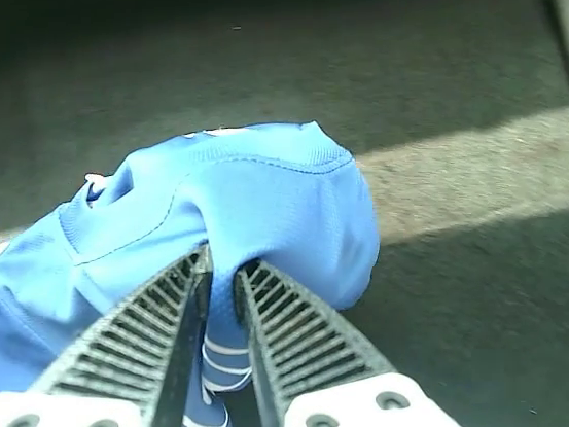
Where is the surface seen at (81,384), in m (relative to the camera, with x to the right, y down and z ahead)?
(-0.036, 0.030, 0.083)

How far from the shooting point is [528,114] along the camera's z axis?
352mm

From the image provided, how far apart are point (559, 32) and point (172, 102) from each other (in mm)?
303

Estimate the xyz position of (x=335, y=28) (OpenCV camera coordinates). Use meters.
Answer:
(0.040, -0.145, 0.365)

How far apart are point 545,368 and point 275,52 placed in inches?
11.37

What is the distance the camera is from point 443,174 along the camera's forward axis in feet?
1.121

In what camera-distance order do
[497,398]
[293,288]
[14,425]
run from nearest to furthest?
[14,425] → [293,288] → [497,398]

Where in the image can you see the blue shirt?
[262,194]

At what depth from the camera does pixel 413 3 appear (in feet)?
1.219

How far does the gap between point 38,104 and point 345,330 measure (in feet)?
1.107

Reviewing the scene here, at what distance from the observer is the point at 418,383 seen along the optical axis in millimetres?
313

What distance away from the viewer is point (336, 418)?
7.6 centimetres

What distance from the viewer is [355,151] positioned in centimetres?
34.4

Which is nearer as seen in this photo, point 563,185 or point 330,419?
point 330,419

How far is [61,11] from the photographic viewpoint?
14.40 inches

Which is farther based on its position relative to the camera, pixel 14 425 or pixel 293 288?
pixel 293 288

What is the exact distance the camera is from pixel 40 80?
352 mm

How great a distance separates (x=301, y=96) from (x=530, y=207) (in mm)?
180
